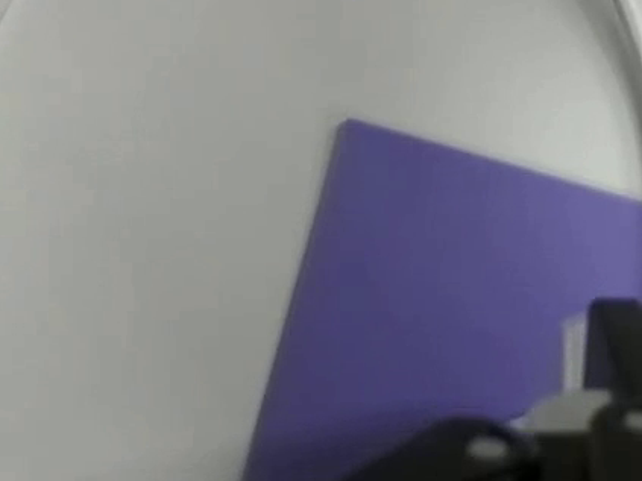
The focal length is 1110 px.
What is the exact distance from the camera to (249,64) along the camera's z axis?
36.0 cm

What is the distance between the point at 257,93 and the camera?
1.183 ft

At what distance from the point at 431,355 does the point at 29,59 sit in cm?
16.1

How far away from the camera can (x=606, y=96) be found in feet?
1.118

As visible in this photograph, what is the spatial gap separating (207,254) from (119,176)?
38mm

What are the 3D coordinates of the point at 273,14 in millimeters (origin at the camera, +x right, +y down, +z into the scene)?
(-14, -71, 357)

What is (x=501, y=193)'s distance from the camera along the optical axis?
34.9 centimetres

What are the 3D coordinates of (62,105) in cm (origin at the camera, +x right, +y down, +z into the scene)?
(-8.2, -4.4, 37.3)

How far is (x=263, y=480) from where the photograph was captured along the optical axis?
1.227 feet

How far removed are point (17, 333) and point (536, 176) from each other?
0.589ft

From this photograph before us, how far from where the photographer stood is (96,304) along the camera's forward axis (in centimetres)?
37.8

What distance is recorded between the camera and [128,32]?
366mm

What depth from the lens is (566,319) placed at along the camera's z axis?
0.349 m

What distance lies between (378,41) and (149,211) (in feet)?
0.305

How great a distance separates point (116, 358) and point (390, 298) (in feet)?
0.309

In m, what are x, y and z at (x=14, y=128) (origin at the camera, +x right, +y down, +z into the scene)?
(-0.099, -0.036, 0.376)

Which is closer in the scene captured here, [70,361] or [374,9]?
[374,9]

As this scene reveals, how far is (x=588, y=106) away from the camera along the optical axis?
0.342 meters

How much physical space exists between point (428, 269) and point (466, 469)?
243mm
